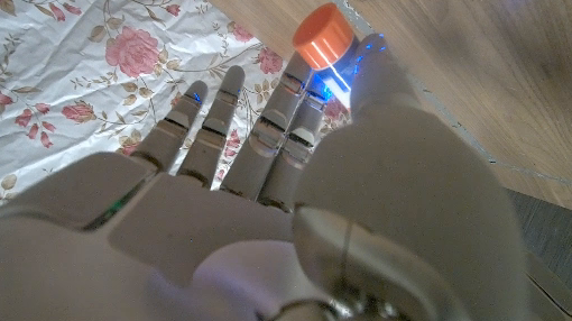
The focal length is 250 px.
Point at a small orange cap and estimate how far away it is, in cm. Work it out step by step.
Location: (322, 39)
Opposite edges: (307, 15), (339, 58)
Apparent span = sqrt((339 - 307)^2 + (58 - 15)^2) = 54 px
Physical span: about 2.7 cm
Distance = focal length * physical span / apparent span = 250 * 2.7 / 54 = 12.5 cm
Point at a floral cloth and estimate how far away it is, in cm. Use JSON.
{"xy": [53, 39], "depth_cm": 38.7}
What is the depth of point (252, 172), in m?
0.113
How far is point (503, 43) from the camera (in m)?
0.217
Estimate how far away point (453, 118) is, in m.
0.405
